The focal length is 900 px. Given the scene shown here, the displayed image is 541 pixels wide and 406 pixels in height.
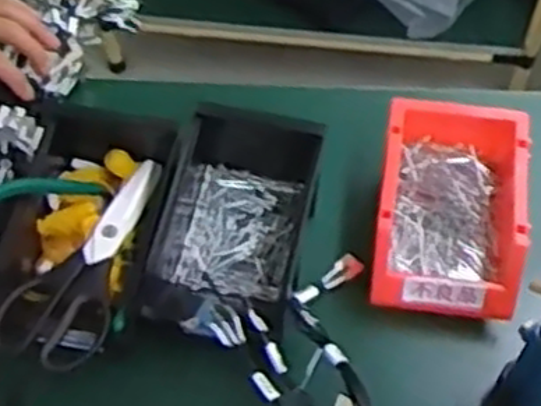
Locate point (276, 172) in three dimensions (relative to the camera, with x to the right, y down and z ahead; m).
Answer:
(0.005, -0.026, 0.771)

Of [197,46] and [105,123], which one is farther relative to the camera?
[197,46]

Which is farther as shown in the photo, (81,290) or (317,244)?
(317,244)

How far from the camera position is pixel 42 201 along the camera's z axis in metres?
0.722

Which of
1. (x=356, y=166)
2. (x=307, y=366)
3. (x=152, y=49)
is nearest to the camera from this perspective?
(x=307, y=366)

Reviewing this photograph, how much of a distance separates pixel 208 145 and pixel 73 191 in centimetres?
11.8

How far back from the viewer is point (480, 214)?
70.5 cm

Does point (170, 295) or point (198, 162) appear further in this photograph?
point (198, 162)

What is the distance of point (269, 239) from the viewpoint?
74.4 centimetres

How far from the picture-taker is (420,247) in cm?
70.2

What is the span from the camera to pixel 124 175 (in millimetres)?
743

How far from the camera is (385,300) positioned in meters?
0.681

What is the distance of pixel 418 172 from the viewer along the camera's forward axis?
2.396 ft

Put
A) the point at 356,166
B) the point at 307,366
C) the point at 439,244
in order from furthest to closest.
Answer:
the point at 356,166
the point at 439,244
the point at 307,366

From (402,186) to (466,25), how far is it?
115.7 cm

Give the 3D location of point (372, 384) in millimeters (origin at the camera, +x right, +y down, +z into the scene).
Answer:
(78, 139, 690)

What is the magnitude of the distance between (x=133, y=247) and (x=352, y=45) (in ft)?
4.050

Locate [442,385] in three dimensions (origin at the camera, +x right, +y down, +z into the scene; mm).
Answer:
(133, 141, 693)

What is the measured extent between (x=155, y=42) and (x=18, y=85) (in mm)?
1238

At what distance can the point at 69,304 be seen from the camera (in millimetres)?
668

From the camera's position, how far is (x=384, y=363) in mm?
698

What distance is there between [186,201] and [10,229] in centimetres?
14.5

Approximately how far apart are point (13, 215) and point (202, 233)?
150 millimetres
